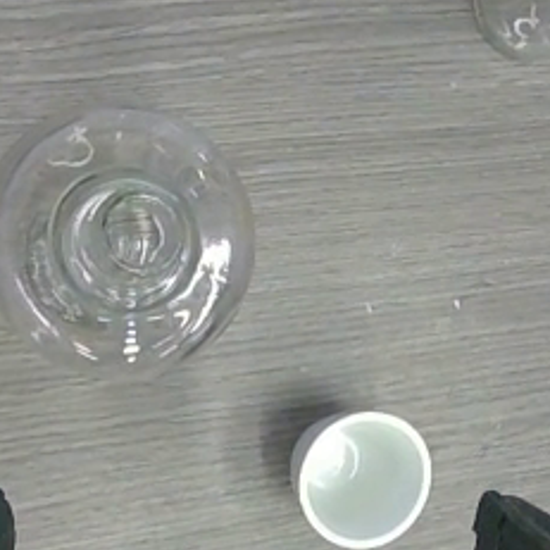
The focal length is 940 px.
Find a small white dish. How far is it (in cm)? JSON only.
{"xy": [363, 472], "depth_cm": 31.7}
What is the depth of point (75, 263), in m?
0.249
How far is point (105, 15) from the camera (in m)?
0.302
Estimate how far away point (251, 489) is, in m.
0.334
